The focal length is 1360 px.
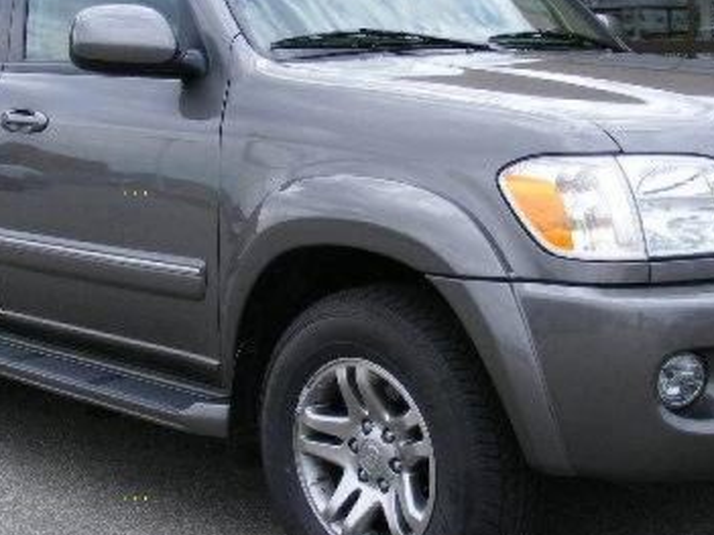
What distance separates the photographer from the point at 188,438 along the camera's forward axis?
5120 mm

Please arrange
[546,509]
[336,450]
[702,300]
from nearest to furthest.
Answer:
[702,300]
[336,450]
[546,509]

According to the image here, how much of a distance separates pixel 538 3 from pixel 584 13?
35cm

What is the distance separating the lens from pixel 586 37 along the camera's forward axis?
15.0ft

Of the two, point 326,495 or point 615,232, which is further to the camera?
point 326,495

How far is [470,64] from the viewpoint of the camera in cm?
378

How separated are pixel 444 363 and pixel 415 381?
0.09m

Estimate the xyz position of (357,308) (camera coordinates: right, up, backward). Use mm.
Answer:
(0, -100, -3353)

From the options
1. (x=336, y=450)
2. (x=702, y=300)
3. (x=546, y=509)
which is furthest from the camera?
(x=546, y=509)

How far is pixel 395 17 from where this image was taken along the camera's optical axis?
4.03m

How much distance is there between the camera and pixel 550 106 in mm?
3177

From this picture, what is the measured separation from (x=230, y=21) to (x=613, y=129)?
4.08 feet

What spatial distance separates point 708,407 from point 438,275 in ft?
2.20

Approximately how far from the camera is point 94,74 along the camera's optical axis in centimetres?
415

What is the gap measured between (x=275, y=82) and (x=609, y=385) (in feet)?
4.12

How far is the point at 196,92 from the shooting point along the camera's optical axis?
3803 mm

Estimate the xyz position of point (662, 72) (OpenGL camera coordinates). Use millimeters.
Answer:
(842, 539, -3749)

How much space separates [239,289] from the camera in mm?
3602

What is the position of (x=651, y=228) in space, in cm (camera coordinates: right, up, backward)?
(65, 9, -299)

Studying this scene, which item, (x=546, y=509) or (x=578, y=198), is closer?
(x=578, y=198)

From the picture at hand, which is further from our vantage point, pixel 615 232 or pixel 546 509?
pixel 546 509

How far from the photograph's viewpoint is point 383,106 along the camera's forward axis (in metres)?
3.35

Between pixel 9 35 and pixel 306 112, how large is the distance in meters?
1.54
